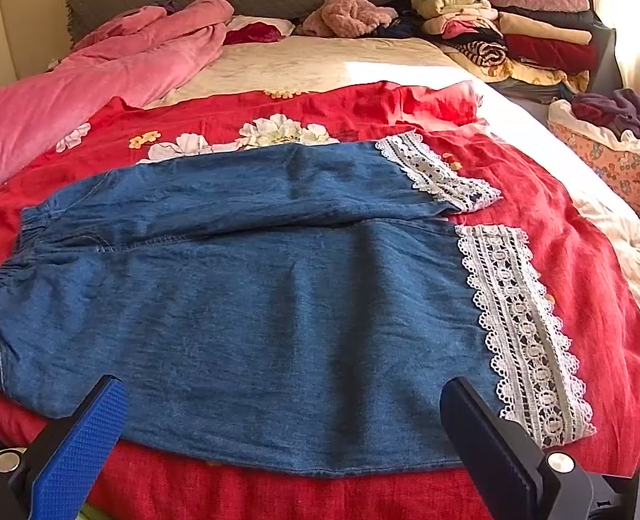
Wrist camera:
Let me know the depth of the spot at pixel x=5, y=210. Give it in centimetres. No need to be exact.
about 41 centimeters
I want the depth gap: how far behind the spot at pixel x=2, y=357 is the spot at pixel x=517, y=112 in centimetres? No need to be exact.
about 51 centimeters
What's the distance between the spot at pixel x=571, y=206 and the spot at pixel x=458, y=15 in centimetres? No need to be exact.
about 148 centimeters
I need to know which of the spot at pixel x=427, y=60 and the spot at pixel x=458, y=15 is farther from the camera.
the spot at pixel x=458, y=15
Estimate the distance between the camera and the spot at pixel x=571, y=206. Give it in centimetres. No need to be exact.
about 40 centimeters
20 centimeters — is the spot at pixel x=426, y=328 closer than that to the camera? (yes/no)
no
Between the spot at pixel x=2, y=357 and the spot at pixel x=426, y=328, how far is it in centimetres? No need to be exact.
about 32 centimeters
